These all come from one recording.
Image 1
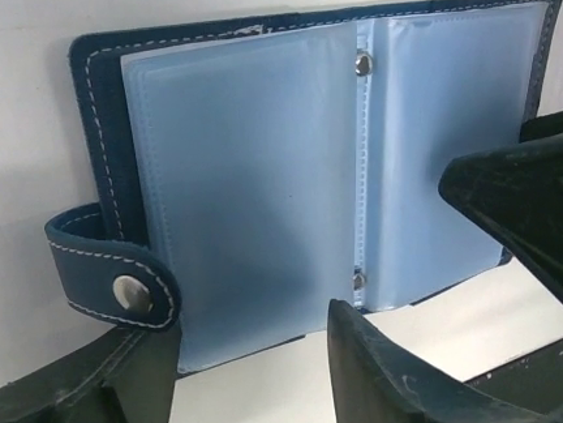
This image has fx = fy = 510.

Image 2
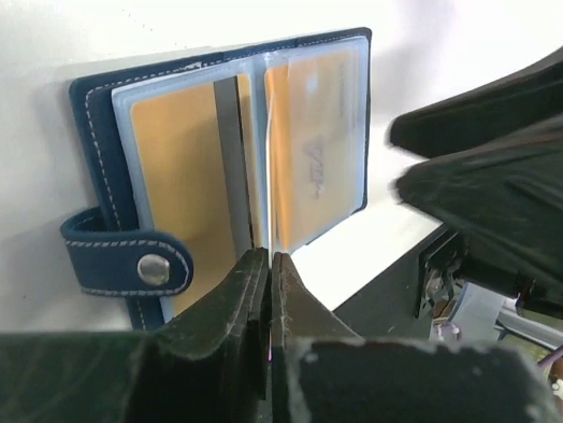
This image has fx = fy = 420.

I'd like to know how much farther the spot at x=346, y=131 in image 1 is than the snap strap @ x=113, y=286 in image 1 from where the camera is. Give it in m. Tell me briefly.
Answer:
0.044 m more distance.
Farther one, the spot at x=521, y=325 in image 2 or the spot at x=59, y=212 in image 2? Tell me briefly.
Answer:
The spot at x=521, y=325 in image 2 is further.
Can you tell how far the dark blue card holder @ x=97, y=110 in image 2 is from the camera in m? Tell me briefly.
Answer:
It's roughly 0.125 m from the lens.
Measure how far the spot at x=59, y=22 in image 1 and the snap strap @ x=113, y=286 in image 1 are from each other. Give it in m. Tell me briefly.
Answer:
Just about 0.058 m.
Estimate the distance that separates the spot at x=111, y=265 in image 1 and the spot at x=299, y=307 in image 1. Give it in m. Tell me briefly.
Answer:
About 0.075 m, straight-line.
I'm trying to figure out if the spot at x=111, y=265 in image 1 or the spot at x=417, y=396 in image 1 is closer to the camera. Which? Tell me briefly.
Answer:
The spot at x=417, y=396 in image 1, I think.
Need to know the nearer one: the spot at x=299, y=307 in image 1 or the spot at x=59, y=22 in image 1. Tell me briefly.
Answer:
Looks like the spot at x=59, y=22 in image 1.
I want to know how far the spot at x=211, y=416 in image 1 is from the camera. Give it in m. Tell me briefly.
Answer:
0.174 m from the camera.
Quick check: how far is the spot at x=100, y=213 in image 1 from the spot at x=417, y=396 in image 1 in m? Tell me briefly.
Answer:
0.087 m
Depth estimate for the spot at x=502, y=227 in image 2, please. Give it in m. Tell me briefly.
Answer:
It's 0.139 m away.
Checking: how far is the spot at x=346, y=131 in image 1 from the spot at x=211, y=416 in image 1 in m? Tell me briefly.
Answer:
approx 0.107 m
